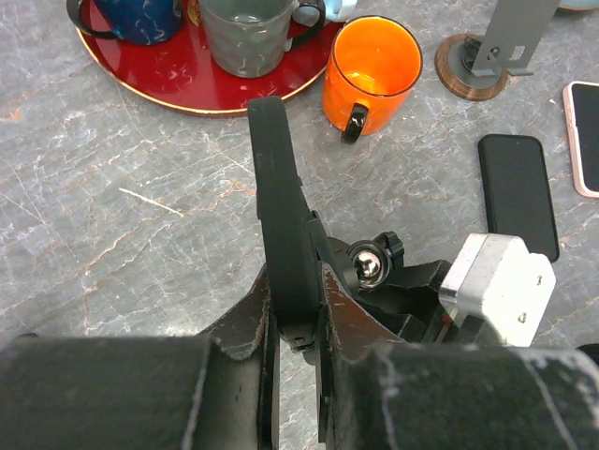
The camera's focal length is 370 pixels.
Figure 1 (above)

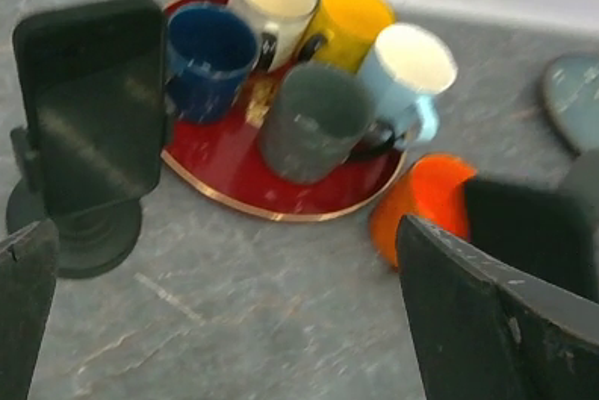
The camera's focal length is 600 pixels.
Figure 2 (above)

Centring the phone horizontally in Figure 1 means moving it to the left.
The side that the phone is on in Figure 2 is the left.
